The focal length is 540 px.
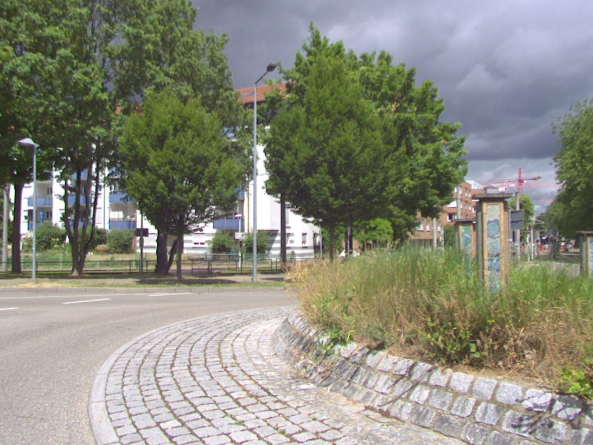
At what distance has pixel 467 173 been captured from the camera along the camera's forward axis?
33.1 meters

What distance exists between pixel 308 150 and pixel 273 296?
18.9ft

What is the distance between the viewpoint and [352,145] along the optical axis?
793 inches

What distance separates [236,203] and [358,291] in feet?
46.7

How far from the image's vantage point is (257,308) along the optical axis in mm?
12770

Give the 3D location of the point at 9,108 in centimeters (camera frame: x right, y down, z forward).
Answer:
(-1095, -422, 1959)

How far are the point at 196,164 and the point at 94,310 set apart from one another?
7.37 metres

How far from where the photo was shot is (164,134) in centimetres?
1833

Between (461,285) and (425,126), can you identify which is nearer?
(461,285)

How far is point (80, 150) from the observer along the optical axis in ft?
77.0

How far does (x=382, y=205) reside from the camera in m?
21.5

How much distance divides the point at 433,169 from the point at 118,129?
16066 mm

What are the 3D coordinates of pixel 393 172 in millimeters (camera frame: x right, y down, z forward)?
(3669, -1876, 21348)

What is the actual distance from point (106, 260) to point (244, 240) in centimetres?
1282

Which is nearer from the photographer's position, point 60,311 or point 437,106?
point 60,311

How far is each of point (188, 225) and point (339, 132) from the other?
6.50m

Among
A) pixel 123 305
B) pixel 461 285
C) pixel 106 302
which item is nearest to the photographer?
pixel 461 285

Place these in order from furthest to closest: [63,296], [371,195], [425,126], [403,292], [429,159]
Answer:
[425,126] > [429,159] > [371,195] > [63,296] > [403,292]

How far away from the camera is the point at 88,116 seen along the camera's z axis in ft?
71.8

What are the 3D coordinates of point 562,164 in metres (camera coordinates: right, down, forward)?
(31.93, -6.81, 69.26)

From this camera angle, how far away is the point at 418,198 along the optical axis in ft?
94.2

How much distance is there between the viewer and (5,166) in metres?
23.0

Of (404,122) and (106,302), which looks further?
(404,122)
